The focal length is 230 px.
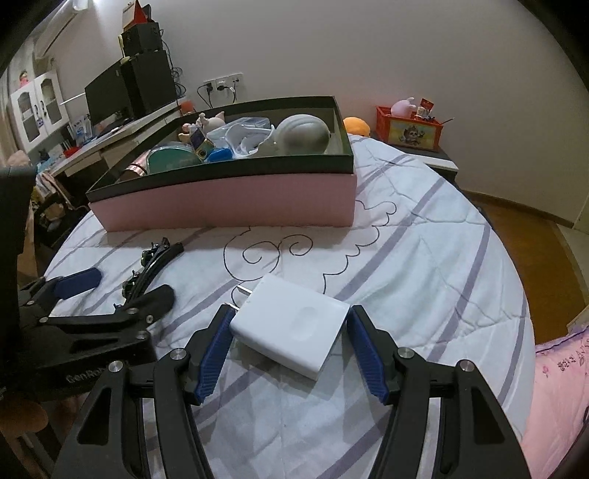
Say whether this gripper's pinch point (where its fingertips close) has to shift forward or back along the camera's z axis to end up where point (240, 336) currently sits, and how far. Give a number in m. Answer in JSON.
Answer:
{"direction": "back", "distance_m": 0.028}

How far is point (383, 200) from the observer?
0.587 feet

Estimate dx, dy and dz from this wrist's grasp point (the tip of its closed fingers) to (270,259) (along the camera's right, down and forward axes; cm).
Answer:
(-1.4, -3.2, 2.3)

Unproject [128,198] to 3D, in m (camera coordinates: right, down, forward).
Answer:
(-0.148, -0.050, 0.165)

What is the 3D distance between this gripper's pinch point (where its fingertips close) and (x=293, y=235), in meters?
0.061

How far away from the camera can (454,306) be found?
0.356ft

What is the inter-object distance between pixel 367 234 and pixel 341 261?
33mm

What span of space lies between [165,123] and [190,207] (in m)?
1.133

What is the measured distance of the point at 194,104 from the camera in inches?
41.81

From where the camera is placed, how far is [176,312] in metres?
0.131

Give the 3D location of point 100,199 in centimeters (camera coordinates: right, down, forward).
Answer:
(-19.6, -5.5, 16.9)

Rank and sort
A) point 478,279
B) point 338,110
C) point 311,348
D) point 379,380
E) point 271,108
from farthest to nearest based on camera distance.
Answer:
point 271,108
point 338,110
point 478,279
point 311,348
point 379,380

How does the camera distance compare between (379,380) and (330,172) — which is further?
(330,172)

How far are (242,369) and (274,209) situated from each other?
0.355 feet

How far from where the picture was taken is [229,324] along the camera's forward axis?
10.0 cm

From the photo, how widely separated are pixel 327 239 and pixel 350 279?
0.036 metres

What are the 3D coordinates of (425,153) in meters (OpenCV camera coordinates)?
(0.648, -0.473, 0.867)

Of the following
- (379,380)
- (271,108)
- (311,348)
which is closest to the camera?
(379,380)

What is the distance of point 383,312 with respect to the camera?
11.5cm

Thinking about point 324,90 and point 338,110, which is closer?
point 338,110

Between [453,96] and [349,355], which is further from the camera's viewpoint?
[453,96]

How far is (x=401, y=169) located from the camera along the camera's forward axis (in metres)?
0.211

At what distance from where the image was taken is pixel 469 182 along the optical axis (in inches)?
44.52

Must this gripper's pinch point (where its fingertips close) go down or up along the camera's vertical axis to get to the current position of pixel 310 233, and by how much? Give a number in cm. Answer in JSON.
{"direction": "up", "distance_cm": 5.1}

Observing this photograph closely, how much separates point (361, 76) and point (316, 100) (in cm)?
94.8

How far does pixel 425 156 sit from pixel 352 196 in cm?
100.6

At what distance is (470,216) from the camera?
0.514 feet
